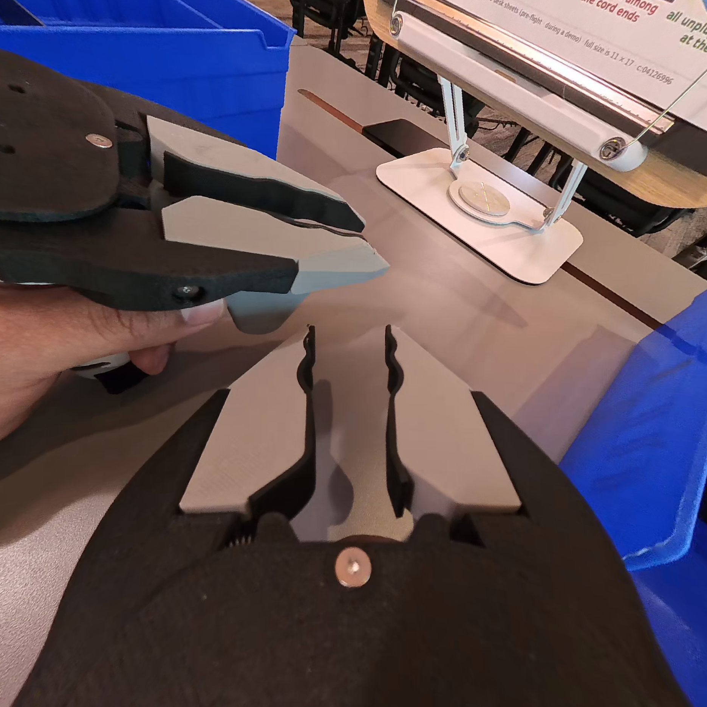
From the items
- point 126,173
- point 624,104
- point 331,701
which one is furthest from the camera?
point 624,104

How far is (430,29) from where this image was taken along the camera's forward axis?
0.752 ft

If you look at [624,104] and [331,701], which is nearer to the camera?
[331,701]

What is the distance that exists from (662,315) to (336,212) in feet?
1.203

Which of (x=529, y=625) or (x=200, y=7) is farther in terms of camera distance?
(x=200, y=7)

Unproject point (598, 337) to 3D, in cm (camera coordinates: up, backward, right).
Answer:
(1.4, -27.8, 22.2)

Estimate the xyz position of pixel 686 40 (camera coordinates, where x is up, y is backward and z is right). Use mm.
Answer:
(163, -163, 174)

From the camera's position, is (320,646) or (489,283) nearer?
(320,646)

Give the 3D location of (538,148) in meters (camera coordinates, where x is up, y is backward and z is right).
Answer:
(1.734, -2.620, 1.568)

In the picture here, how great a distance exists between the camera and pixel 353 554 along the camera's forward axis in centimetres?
5.2

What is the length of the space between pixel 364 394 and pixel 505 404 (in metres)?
0.102

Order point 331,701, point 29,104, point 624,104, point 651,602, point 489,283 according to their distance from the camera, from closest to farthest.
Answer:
point 331,701 < point 29,104 < point 651,602 < point 624,104 < point 489,283

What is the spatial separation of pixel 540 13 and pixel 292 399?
0.932ft

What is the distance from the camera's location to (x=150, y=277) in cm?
7.7

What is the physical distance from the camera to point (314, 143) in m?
0.369

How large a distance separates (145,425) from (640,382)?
0.292 meters

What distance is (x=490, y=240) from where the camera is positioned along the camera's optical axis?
1.059 feet

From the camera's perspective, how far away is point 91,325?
94 mm

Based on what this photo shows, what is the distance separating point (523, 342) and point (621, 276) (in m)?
0.200

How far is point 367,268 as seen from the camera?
0.139m

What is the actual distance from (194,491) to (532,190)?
1.688 feet

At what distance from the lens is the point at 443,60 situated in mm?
227

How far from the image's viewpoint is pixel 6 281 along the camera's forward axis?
0.068m
